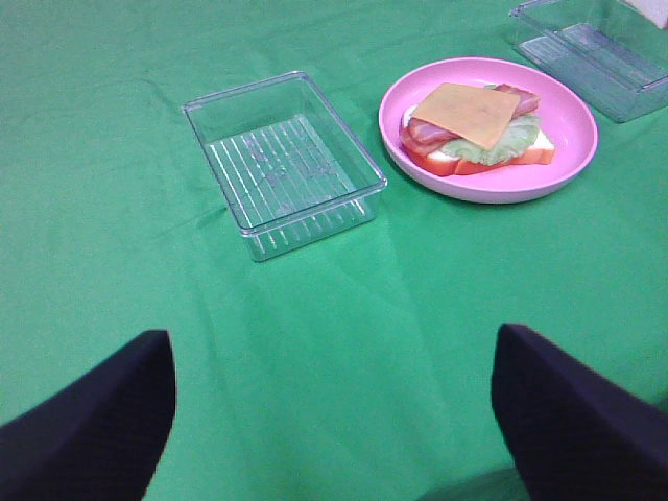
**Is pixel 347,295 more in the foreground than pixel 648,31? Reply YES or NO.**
YES

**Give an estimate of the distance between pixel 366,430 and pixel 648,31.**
My estimate is 60.2 cm.

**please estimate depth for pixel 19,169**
I'd say 52.6 cm.

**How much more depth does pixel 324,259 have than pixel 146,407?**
Roughly 34.1 cm farther from the camera.

